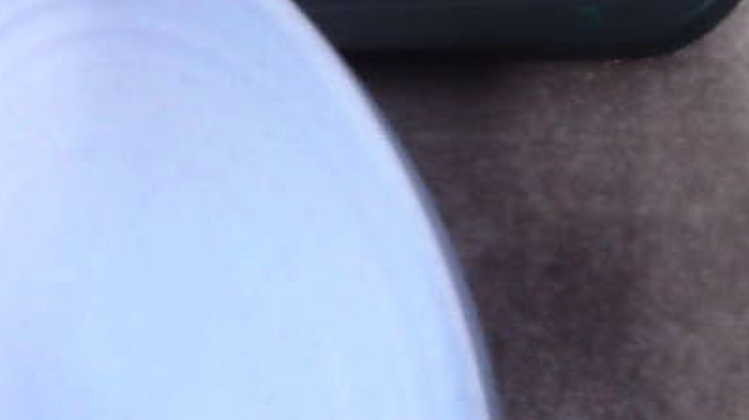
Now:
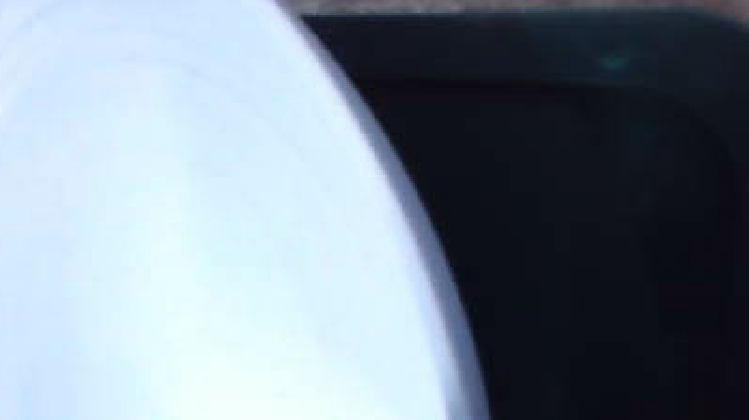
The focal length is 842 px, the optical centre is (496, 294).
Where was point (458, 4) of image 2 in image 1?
out of view
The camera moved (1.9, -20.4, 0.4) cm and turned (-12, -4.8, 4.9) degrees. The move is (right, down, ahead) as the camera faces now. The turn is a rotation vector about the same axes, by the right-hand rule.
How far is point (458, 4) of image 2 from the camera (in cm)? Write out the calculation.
In image 1: out of view, so can't triangulate
Estimated depth ≈ 12.9 cm
